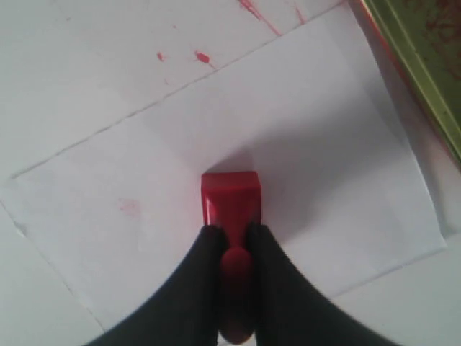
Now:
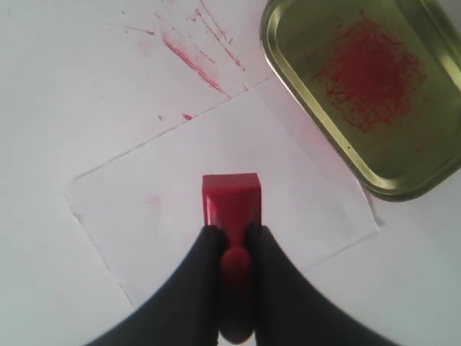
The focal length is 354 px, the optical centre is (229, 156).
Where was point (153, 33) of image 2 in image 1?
out of view
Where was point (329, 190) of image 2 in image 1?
[407, 173]
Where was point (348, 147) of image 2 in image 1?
[445, 112]
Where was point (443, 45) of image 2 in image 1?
out of view
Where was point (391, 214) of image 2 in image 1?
out of view
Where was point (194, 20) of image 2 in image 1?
out of view
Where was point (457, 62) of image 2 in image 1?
out of view
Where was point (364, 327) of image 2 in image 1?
on the gripper
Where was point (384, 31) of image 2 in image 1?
out of view
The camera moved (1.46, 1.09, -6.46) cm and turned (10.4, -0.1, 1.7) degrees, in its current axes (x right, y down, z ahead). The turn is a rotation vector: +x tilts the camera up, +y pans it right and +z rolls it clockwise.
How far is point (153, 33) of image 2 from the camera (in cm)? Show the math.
Match in image 1: out of view, so can't triangulate
Estimated depth ≈ 18.9 cm
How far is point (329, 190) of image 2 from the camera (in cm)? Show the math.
Match in image 1: (407, 173)
Lens distortion: small
Without the rotation = (407, 173) rotated by (-10.4, 0.1, -1.7) degrees = (414, 233)
Shift in x = 414 - 329 = 85 px
Pixels from centre = 414 - 229 = 185 px
Depth = (focal length × move right - pixels from centre × move ahead) / shift = (354 × 1.46 - 185 × (-6.46)) / 85 = (516.84 - (-1195.1)) / 85 = 1711.94 / 85 = 20.1 cm
